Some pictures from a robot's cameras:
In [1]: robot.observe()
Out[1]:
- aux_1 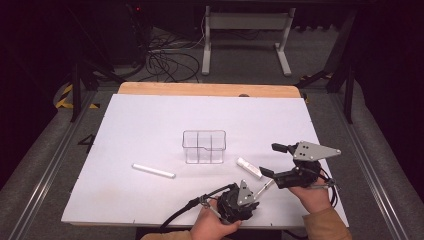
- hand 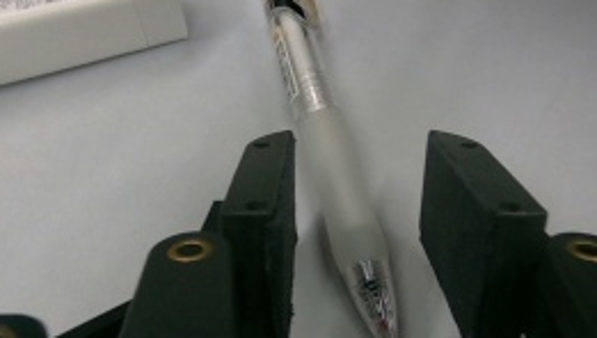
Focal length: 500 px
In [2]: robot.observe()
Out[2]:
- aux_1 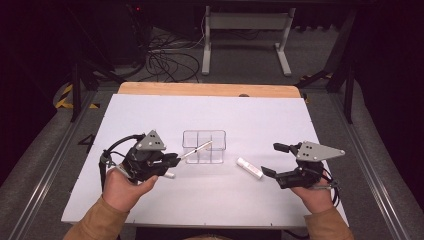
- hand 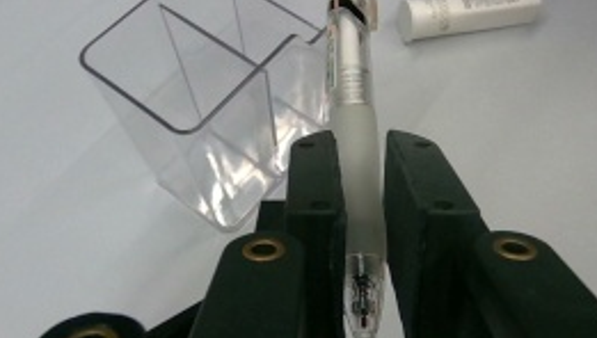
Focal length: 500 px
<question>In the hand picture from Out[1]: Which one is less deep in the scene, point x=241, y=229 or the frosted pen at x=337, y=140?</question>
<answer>Closer: point x=241, y=229</answer>
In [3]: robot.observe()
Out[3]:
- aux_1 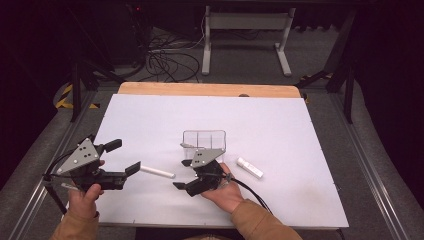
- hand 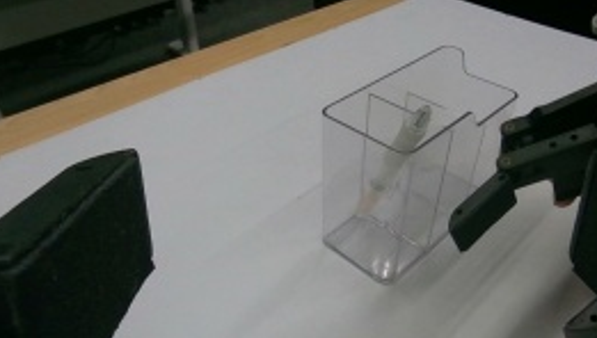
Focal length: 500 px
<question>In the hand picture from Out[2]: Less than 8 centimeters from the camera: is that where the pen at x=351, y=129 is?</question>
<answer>No</answer>
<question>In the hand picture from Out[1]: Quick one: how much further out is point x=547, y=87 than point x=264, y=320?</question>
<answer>It's 5.5 centimeters farther away.</answer>
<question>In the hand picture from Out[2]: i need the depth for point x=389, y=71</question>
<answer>Roughly 31.7 centimeters.</answer>
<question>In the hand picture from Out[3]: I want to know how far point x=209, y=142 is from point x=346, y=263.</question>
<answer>The distance is about 18.1 centimeters.</answer>
